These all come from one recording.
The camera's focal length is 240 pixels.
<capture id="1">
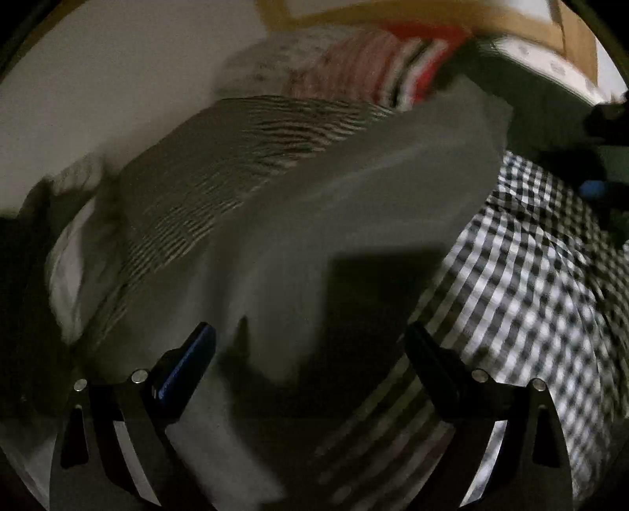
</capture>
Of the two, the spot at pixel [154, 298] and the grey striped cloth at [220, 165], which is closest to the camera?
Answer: The spot at pixel [154, 298] is closest.
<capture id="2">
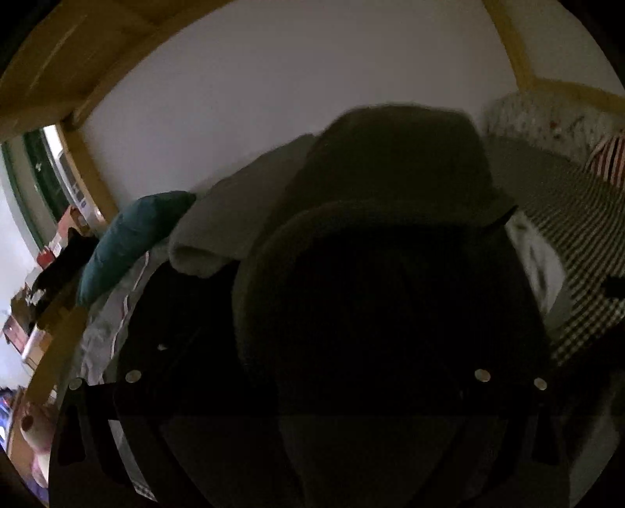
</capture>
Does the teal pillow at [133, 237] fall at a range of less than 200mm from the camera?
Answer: nope
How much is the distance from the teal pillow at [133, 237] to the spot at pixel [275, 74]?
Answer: My estimate is 614mm.
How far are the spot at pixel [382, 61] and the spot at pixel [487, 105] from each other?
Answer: Around 444mm, point to point.
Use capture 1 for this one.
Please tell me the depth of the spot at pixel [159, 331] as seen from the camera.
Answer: Estimated at 163mm.
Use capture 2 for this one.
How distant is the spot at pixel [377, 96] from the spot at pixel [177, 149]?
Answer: Around 688mm.
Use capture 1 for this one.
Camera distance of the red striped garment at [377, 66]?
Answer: Estimated at 294mm.
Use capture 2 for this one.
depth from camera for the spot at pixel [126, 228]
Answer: About 458mm.
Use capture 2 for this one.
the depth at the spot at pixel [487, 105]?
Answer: The camera is 578mm from the spot at pixel [487, 105].
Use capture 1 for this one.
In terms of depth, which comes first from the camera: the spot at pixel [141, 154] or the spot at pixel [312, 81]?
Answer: I'd say the spot at pixel [312, 81].
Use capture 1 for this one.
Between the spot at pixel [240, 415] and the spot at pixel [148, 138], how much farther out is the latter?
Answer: The spot at pixel [148, 138] sits 550mm further back.
